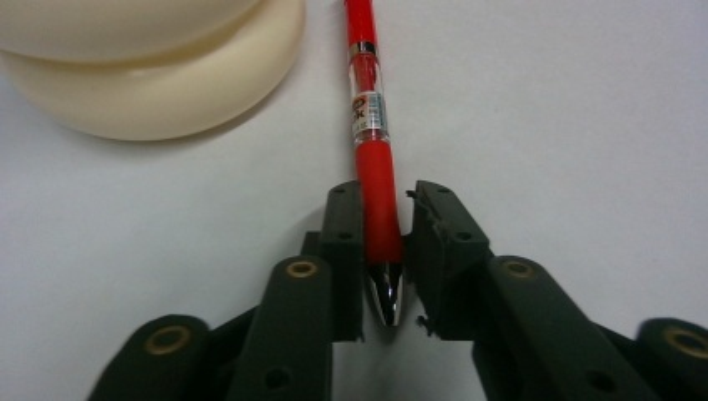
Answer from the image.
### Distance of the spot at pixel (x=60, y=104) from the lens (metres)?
That's 0.104m.

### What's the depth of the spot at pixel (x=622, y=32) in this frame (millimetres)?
Its depth is about 157mm.

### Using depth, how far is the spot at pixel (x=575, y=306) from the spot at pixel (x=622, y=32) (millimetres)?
I get 156mm.

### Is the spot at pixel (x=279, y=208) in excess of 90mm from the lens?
Yes

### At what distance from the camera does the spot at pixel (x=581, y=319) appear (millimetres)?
That's 56mm.

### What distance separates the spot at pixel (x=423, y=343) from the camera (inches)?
Close to 3.9in.

